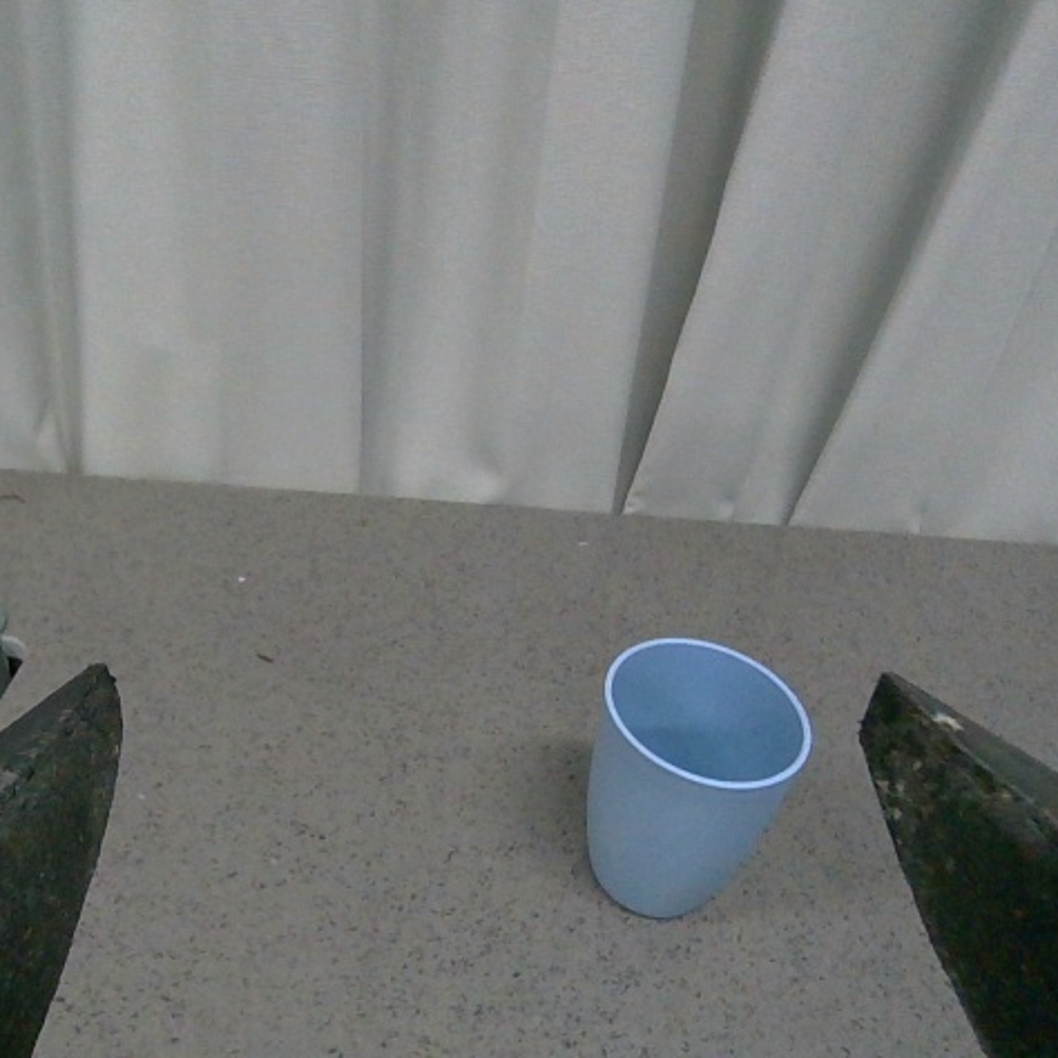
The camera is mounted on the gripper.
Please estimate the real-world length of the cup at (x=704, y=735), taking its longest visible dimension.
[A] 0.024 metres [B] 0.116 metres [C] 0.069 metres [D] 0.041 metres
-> B
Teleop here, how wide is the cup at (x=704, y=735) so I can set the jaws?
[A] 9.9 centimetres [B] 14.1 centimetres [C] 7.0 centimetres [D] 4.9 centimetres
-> C
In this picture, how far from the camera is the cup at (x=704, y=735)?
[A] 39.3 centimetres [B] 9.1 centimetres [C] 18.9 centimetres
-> A
